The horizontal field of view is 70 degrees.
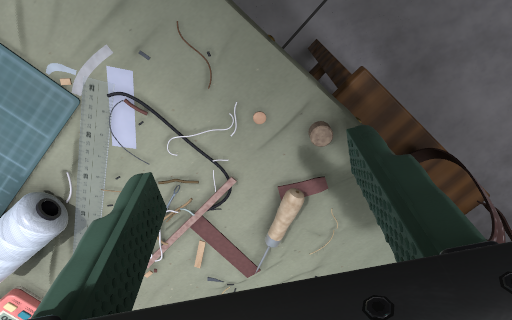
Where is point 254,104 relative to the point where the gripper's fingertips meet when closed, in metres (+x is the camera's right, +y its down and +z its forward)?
(0.000, -0.059, 0.204)

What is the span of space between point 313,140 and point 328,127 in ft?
0.063

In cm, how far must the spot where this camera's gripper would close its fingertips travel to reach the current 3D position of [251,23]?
21.3

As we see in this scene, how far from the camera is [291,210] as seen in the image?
386 mm

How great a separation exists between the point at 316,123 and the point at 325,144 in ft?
0.074

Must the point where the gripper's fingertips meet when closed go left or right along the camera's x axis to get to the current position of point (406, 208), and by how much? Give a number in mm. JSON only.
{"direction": "right", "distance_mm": 41}

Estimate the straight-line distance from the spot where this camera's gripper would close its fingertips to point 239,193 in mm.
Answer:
254

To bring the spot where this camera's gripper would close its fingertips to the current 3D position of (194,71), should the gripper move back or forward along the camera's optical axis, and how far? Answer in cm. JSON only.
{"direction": "forward", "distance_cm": 18.6}

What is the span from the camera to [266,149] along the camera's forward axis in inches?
14.92

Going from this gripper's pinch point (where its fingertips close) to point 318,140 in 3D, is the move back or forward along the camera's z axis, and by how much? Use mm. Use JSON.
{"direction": "forward", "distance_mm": 206}

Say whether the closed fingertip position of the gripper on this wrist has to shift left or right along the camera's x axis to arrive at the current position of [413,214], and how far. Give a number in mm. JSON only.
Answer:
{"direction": "right", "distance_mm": 41}

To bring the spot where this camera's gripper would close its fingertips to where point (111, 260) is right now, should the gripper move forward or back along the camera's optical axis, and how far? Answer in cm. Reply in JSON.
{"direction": "back", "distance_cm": 4.6}

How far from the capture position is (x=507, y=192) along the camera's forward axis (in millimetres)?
1268

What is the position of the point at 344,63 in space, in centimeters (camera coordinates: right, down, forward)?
(25.7, -28.0, 105.4)

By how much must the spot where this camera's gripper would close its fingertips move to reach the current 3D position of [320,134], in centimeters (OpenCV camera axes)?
(6.5, -3.0, 20.3)

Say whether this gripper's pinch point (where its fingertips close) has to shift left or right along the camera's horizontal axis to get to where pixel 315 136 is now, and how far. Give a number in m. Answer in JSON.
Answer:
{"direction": "right", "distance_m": 0.060}

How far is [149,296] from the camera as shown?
47.2 centimetres

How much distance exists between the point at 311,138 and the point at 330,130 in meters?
0.020

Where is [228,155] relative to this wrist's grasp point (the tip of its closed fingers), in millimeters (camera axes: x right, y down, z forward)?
(-27, -9, 229)

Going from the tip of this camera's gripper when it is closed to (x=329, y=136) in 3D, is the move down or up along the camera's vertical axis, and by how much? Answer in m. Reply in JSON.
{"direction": "up", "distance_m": 0.028}
